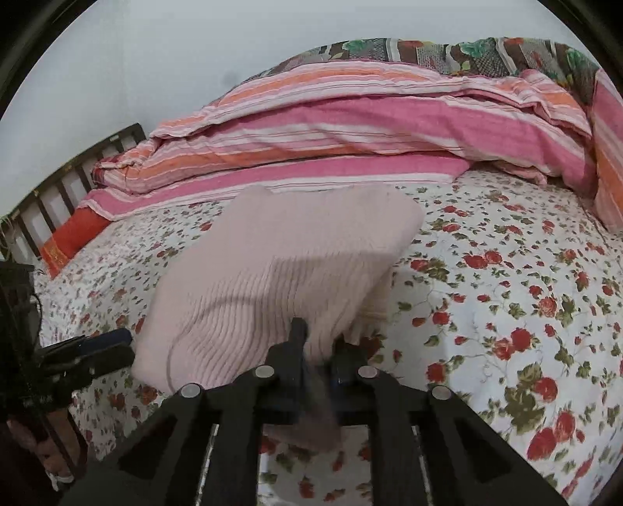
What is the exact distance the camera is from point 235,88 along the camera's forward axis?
1.458ft

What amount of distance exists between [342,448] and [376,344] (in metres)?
0.069

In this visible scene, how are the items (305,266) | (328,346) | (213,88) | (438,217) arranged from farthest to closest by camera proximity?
(213,88) → (438,217) → (305,266) → (328,346)

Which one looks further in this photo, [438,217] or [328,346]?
[438,217]

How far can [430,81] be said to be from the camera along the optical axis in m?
0.291

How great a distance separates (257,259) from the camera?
166 mm

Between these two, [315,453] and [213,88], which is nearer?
[315,453]

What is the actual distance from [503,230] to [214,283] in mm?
292

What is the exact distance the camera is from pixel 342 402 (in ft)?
0.225

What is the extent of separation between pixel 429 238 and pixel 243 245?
178 millimetres

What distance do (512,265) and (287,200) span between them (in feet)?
0.775

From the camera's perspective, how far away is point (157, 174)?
1.850ft

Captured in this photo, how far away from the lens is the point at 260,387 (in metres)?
0.068

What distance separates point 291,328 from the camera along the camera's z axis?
4.21 inches

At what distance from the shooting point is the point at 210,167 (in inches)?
20.09

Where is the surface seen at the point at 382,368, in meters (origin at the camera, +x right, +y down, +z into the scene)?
(0.039, 0.061, 0.130)

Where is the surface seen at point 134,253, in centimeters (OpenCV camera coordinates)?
(-33.5, -2.2, 34.9)
